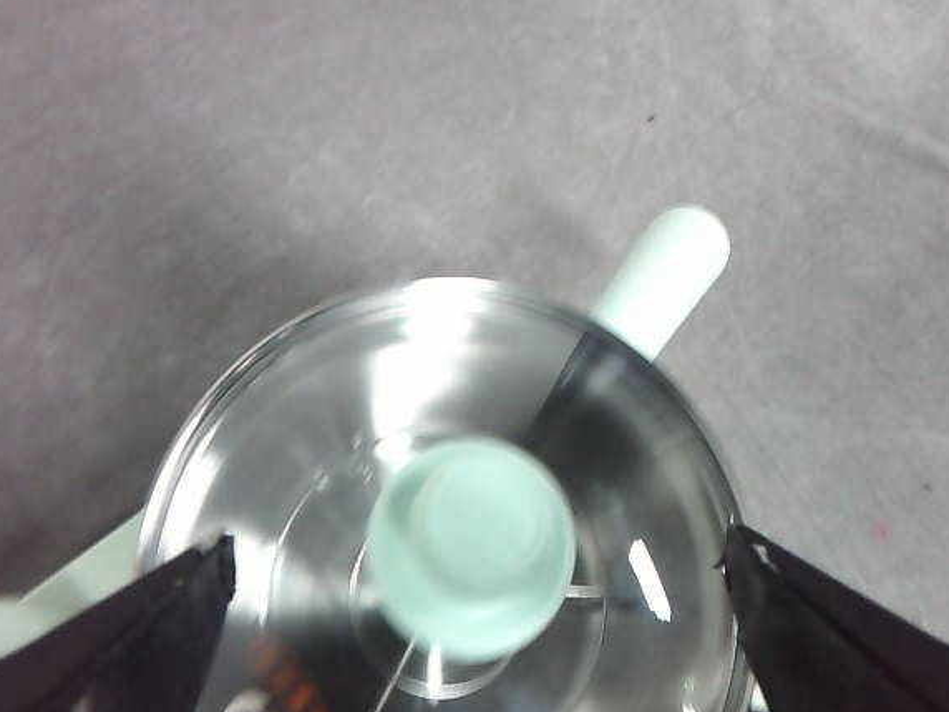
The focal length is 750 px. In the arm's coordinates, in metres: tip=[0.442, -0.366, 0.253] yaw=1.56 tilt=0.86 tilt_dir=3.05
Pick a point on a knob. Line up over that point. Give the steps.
Knob: at (472, 546)
Spot straight below the gripper: (468, 608)
Error right in the picture ≈ 0.001 m
Error up in the picture ≈ 0.010 m
Picture right, in the arm's axes = (cos(yaw), sin(yaw)) = (cos(1.56), sin(1.56)) = (0.011, 1.000)
Picture up, in the arm's axes = (-sin(yaw), cos(yaw)) = (-1.000, 0.011)
Move = error right · picture right + error up · picture up = 0.001 · (0.011, 1.000) + 0.010 · (-1.000, 0.011) = (-0.010, 0.001) m
New position = tip + move = (0.442, -0.366) + (-0.010, 0.001) = (0.432, -0.365) m
Distance to move = √((-0.010)² + 0.001²) = 0.010 m
Lined up to begin with (within 0.02 m)? 0.010 < 0.02, so yes
